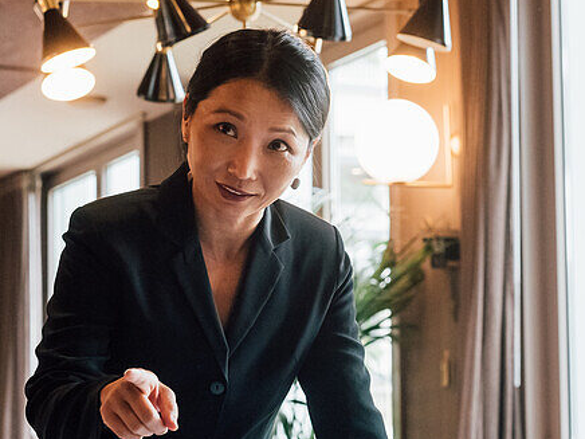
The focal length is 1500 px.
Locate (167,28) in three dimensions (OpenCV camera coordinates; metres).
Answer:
(-0.31, -0.47, 3.79)

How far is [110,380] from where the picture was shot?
1.99 metres

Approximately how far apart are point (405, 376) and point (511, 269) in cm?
97

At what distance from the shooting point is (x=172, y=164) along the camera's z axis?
847 cm

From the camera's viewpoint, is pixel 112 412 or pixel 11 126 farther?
pixel 11 126

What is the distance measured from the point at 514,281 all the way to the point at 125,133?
4.12 metres

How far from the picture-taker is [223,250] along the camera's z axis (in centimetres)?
224

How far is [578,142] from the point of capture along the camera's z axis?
5.77 m

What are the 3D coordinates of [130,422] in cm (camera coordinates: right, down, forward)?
(-19, 24, 175)

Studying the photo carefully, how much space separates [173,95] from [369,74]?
10.1ft

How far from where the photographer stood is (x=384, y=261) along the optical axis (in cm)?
621

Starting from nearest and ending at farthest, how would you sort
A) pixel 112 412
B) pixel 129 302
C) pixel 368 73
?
pixel 112 412, pixel 129 302, pixel 368 73

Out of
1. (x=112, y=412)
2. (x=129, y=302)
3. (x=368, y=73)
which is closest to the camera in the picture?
(x=112, y=412)

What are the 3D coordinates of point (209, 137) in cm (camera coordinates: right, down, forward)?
(-12, -12, 216)

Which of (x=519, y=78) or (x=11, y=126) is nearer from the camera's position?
(x=519, y=78)

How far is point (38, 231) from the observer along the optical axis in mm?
10399

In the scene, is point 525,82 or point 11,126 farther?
point 11,126

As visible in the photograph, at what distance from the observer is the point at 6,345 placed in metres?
10.3

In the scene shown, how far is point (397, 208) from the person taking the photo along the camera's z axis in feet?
21.4

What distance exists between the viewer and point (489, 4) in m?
5.91

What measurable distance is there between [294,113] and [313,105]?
5 centimetres

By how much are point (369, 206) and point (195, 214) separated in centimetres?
475

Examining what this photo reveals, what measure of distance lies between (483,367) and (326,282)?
3483mm
